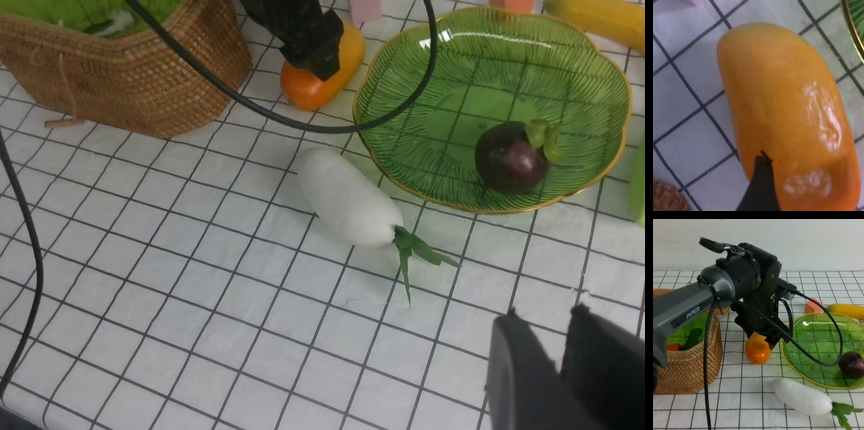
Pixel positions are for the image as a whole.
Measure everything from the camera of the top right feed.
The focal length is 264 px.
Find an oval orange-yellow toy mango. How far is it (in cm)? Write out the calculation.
Position in the image: (786, 111)
Opposite edges: (733, 125), (844, 111)
Size in pixels = √((844 − 733)² + (125 − 111)²) = 112 px
Real size ≈ 5.7 cm
Distance from the camera = focal length × real size ÷ size in pixels = 264 × 5.7 ÷ 112 = 13.4 cm
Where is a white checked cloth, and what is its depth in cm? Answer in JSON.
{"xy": [660, 102], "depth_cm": 20.1}
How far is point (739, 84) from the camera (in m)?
0.14
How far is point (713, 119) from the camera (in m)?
0.20
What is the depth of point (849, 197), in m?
0.13
